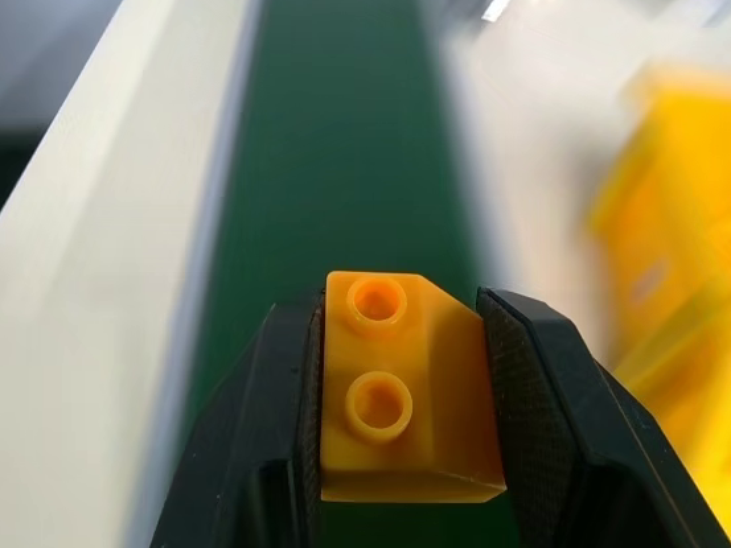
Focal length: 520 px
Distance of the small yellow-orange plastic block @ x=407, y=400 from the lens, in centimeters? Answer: 8.2 centimeters
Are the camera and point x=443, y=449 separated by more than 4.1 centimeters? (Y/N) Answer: Y
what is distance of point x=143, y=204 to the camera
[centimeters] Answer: 26.8 centimeters
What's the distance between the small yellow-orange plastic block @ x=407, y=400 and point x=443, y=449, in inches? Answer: 0.4 inches
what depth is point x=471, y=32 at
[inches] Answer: 15.9 inches
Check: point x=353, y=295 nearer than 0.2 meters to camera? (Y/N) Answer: Y
